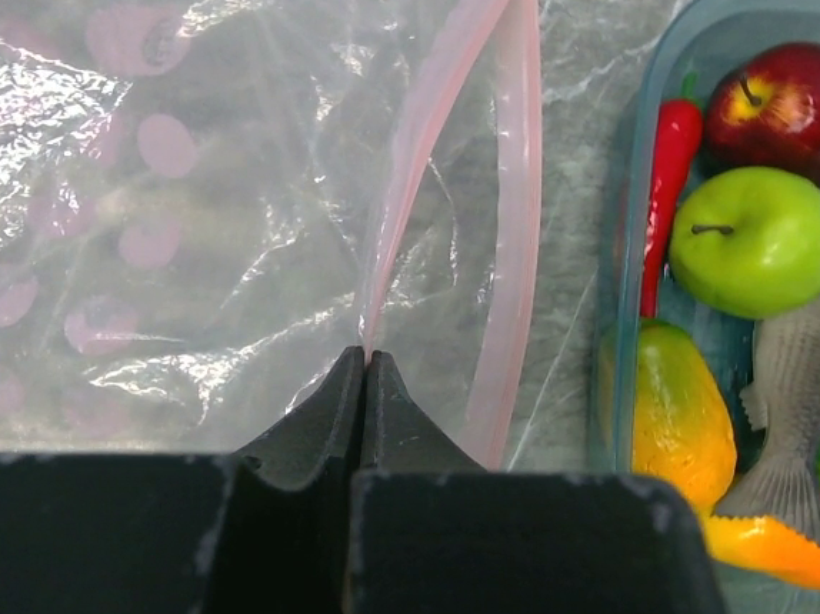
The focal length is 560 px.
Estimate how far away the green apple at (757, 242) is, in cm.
27.6
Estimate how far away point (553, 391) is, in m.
0.331
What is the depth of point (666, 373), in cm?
27.9
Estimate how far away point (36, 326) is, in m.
0.274
